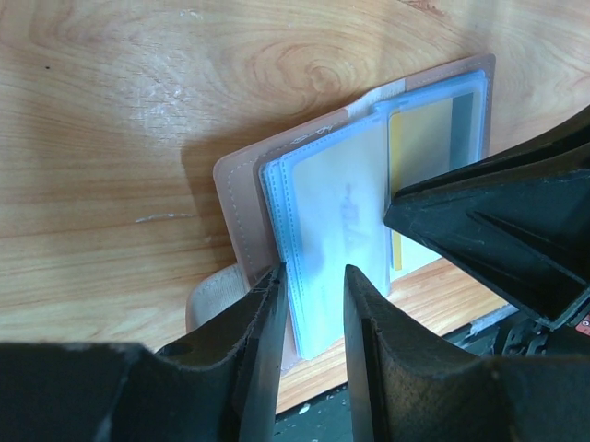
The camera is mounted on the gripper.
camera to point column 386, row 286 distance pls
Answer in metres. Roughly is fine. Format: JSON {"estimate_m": 0.20}
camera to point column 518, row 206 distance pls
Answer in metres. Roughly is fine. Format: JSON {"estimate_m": 0.15}
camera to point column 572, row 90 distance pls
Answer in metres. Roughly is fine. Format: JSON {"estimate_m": 0.27}
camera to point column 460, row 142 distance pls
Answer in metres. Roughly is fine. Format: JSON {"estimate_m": 0.20}
